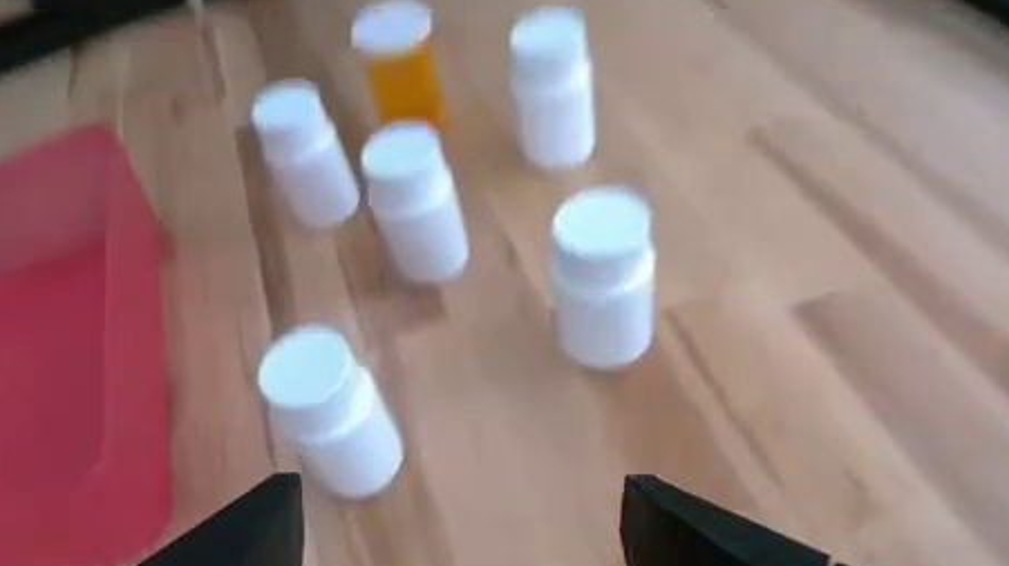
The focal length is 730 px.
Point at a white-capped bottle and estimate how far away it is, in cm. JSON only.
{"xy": [305, 153], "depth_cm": 37.3}
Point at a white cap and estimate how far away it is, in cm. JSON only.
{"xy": [394, 21], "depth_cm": 40.0}
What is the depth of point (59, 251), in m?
0.465
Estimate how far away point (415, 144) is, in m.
0.325
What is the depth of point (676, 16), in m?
0.449
